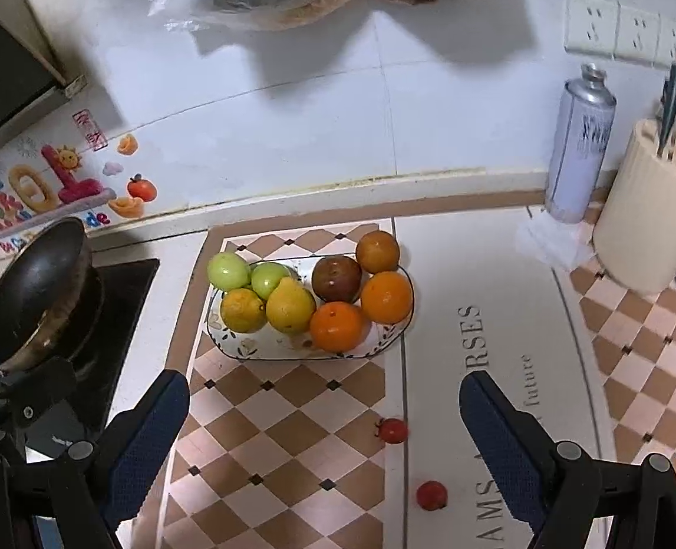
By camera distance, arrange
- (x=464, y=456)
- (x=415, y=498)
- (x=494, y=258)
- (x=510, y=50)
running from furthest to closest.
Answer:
(x=494, y=258) → (x=510, y=50) → (x=464, y=456) → (x=415, y=498)

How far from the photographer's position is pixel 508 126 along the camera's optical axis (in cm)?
47.3

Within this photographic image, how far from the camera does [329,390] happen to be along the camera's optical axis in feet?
1.37

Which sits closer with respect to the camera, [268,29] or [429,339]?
[268,29]

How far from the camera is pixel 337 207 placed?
60.3 cm

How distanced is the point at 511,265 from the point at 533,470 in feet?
1.50

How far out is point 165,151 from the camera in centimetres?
52.2

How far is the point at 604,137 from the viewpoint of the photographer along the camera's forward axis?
0.37 m

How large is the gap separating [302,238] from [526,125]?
0.40 m

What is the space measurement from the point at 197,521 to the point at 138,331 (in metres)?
0.32

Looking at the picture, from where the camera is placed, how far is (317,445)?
377mm

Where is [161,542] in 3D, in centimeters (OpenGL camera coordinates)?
(-21.1, -32.7, -31.6)

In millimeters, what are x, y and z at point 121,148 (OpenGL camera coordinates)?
(-362, 213, -509)

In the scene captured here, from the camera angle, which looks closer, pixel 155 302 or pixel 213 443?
pixel 213 443

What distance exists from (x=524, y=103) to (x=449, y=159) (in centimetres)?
15.1

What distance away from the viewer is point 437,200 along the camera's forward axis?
1.886 feet

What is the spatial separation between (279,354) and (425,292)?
206 mm

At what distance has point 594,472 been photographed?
58 millimetres

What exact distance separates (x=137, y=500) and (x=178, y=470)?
391 millimetres

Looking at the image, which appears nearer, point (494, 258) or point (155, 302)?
point (494, 258)

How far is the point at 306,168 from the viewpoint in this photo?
559 millimetres

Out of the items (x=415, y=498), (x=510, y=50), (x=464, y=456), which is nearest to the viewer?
(x=415, y=498)

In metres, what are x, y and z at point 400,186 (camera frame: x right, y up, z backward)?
(0.100, 0.140, -0.566)
